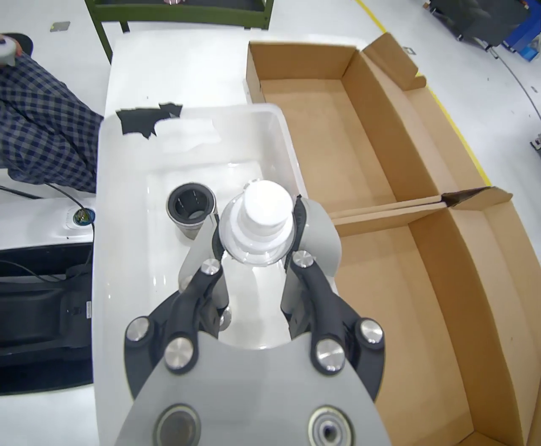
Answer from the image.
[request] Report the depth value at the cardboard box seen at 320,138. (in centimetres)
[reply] 35.2 cm
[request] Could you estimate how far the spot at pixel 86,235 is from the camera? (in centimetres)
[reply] 45.5 cm
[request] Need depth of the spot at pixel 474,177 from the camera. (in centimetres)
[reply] 39.3 cm
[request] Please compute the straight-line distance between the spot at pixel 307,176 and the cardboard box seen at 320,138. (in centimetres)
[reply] 8.5 cm
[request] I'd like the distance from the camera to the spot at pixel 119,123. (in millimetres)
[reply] 207 mm
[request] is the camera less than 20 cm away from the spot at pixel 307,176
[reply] no
